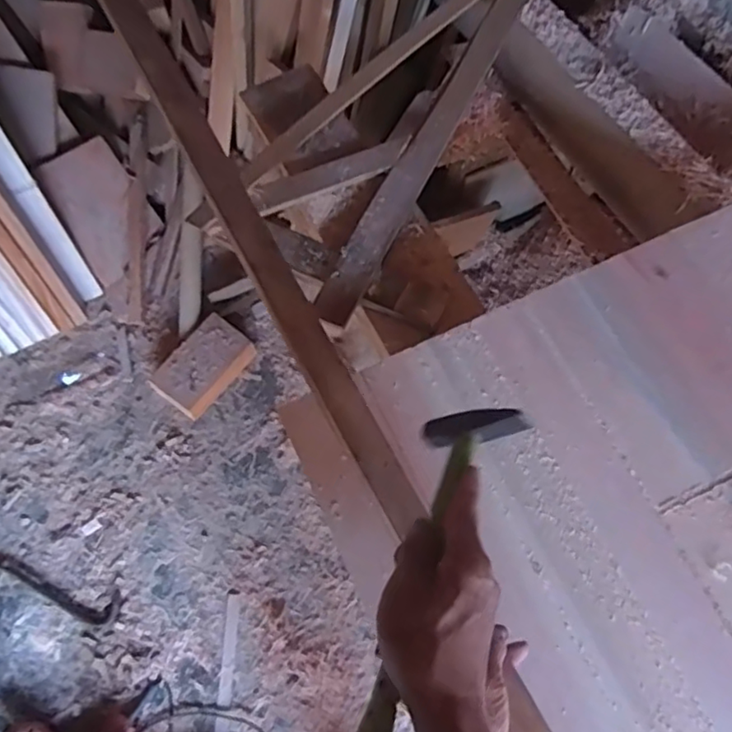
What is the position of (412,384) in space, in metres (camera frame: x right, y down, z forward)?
(0.052, 0.022, 0.660)

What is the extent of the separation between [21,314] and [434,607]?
1399mm

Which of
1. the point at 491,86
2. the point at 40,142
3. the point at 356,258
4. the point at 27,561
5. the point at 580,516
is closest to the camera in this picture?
the point at 580,516

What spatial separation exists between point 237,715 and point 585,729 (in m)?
0.87

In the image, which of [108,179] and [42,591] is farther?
[108,179]

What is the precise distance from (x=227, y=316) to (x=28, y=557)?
2.192ft

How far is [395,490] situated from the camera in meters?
0.51

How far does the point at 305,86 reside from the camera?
91.7cm

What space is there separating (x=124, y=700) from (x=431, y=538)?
1.08 m

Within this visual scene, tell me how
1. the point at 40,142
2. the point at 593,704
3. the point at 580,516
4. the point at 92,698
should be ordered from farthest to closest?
the point at 40,142
the point at 92,698
the point at 580,516
the point at 593,704

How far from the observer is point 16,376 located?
4.884 feet

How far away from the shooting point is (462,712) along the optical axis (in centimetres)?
31.4

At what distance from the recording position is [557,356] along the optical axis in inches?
25.78

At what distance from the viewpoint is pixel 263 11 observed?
1.45m

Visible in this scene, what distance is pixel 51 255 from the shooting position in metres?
1.50

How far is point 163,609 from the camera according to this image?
4.143 ft

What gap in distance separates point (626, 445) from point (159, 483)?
3.476 ft

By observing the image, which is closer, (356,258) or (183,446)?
(356,258)

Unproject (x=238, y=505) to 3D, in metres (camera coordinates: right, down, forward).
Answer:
(-0.273, 0.306, 1.347)

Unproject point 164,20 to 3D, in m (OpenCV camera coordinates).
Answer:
(-0.476, -0.823, 1.593)

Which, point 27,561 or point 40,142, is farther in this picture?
point 40,142

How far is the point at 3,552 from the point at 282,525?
57.7 cm

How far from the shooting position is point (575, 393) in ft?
2.09
